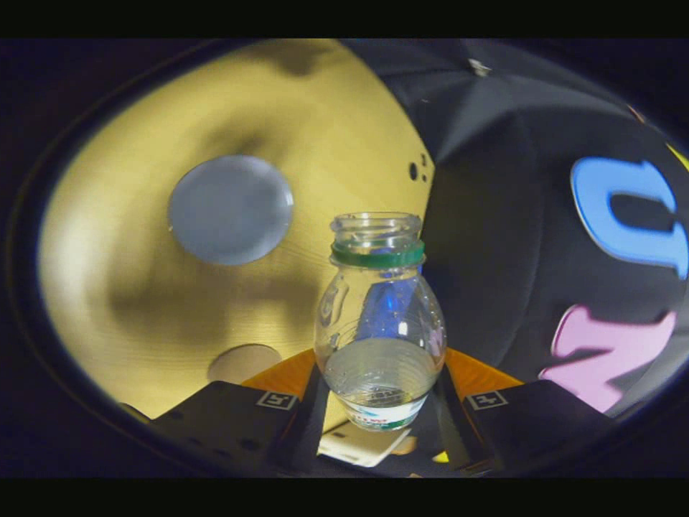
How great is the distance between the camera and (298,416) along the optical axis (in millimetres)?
68

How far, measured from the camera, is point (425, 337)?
0.290 feet

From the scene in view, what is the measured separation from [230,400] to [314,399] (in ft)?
0.118

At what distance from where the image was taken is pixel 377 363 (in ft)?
0.288

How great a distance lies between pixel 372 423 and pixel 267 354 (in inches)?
5.68

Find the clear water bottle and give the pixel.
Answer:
[380, 316]

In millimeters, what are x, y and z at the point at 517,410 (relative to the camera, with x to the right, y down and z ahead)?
(59, 60, 49)

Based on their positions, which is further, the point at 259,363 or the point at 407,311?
the point at 259,363

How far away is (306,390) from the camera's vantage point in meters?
0.086

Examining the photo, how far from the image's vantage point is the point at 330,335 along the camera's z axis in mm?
95

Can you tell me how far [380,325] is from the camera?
87 millimetres

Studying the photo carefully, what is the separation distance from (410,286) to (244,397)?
85 millimetres

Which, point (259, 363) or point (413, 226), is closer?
point (413, 226)

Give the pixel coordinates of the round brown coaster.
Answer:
(245, 362)

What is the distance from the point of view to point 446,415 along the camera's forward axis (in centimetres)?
7.1

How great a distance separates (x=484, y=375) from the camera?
0.083 meters

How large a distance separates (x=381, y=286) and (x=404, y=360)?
3.7 cm

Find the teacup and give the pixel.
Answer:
(230, 210)

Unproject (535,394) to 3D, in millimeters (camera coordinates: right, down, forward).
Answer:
(73, 59, 53)
